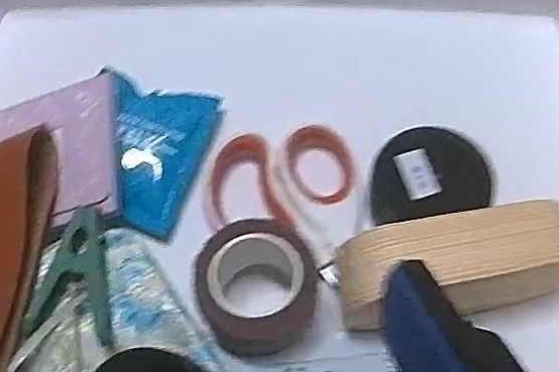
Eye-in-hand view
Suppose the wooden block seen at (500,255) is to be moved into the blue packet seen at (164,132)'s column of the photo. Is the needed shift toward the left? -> Yes.
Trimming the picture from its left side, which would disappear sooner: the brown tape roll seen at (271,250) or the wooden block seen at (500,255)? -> The brown tape roll.
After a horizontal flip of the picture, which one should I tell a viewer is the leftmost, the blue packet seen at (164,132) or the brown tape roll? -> The brown tape roll.
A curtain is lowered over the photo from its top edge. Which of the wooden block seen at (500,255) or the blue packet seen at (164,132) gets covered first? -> The blue packet.
